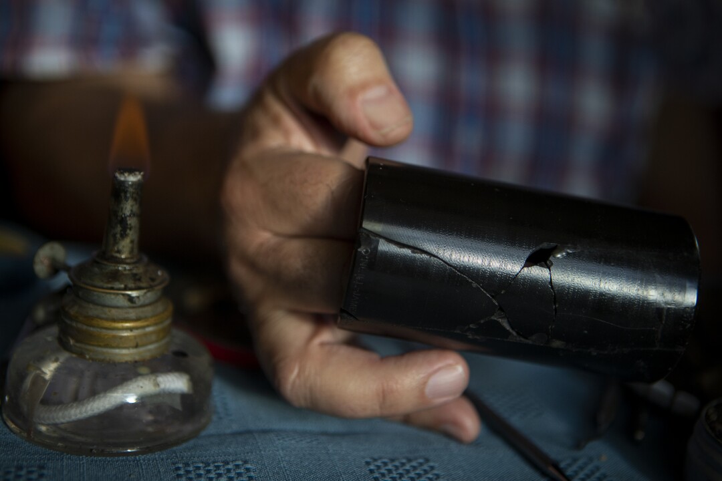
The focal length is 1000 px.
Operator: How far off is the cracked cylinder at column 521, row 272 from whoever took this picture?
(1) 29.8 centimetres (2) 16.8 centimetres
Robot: 1
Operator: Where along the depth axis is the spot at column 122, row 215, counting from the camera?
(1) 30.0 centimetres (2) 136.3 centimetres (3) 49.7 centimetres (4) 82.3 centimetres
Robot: 1
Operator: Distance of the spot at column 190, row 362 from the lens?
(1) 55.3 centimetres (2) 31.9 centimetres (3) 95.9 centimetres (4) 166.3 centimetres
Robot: 2
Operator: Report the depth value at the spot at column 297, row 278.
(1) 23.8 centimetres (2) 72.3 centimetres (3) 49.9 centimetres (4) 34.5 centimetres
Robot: 4
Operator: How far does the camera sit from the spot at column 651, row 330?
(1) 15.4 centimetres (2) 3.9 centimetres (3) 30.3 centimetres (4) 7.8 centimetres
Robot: 3
